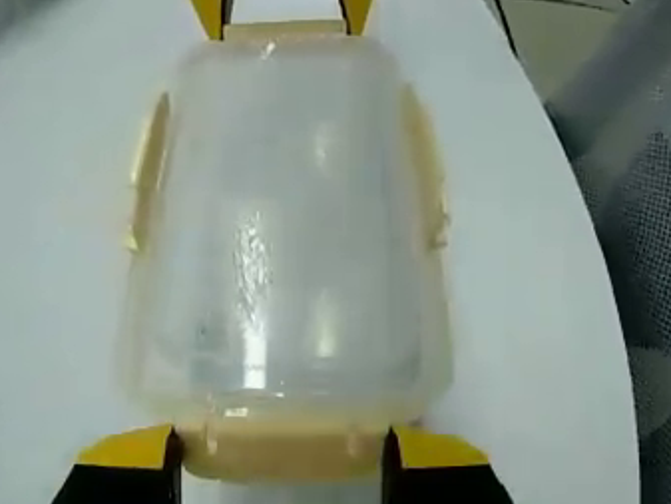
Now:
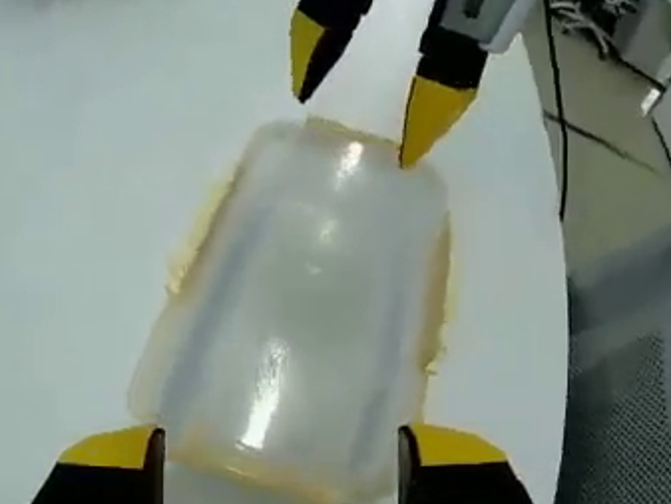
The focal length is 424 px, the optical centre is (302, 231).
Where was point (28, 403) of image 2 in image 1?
[79, 416]
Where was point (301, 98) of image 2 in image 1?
[221, 39]
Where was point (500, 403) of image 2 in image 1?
[526, 242]
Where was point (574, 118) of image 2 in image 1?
out of view
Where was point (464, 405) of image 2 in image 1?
[491, 254]
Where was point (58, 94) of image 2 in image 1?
[11, 137]
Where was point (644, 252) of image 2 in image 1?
[606, 55]
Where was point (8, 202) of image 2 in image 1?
[1, 247]
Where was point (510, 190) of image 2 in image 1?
[458, 49]
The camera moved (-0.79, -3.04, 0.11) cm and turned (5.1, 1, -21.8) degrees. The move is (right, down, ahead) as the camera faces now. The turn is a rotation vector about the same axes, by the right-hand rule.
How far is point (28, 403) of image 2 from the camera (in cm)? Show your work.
Match in image 1: (79, 416)
Lens distortion: too large to triangulate
Depth ≈ 18.8 cm
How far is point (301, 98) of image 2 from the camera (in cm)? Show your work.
Match in image 1: (221, 39)
Lens distortion: too large to triangulate
Depth ≈ 21.6 cm
